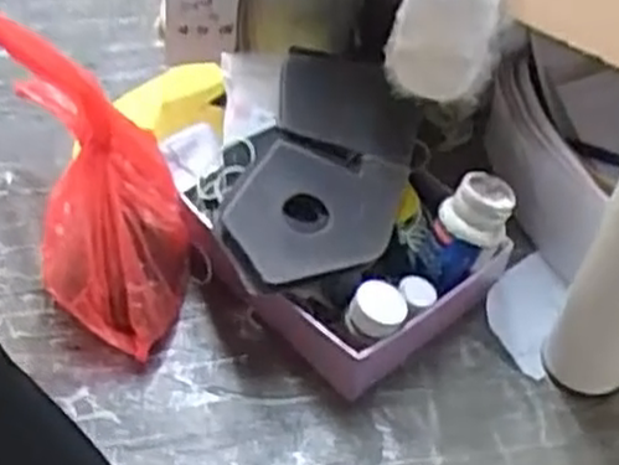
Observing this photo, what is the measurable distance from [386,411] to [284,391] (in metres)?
0.075

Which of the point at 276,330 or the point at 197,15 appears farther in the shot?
the point at 197,15

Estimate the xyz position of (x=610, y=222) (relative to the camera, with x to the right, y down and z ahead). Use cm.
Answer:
(19.3, -0.6, 57.7)

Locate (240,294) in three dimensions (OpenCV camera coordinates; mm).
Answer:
(-52, 47, 682)

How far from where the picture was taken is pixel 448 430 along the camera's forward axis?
638 mm

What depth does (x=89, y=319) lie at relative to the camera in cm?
64.4

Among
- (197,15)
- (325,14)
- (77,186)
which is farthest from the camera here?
(197,15)

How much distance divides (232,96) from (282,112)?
53 mm

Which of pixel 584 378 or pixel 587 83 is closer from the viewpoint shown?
pixel 584 378

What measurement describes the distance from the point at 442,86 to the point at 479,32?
0.051 metres

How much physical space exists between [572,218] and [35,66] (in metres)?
0.408

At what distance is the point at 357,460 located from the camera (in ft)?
2.035

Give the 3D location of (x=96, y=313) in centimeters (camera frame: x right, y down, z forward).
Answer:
(-15.0, 5.7, 64.3)

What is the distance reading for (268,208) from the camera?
663mm

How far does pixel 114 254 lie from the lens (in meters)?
0.633

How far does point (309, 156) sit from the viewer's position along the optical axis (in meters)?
0.675

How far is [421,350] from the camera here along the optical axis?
27.29 inches

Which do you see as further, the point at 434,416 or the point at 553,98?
the point at 553,98

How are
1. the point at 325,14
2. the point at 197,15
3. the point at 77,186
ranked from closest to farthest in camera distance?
the point at 77,186
the point at 325,14
the point at 197,15

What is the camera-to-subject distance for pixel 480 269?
657 millimetres

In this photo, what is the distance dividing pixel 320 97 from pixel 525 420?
28.1 centimetres

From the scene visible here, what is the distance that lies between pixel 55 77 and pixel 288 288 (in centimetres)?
20.5

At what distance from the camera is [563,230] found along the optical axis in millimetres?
720
